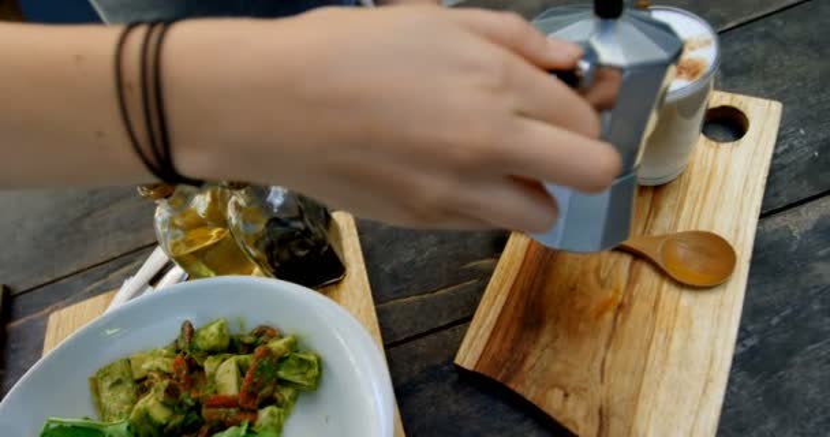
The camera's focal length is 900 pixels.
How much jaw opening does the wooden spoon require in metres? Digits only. 0.030
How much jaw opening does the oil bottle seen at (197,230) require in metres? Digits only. 0.054
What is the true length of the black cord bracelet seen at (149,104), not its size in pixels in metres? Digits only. 0.061
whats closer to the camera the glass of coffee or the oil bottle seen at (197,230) glass of coffee
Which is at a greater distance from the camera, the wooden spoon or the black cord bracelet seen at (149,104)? wooden spoon
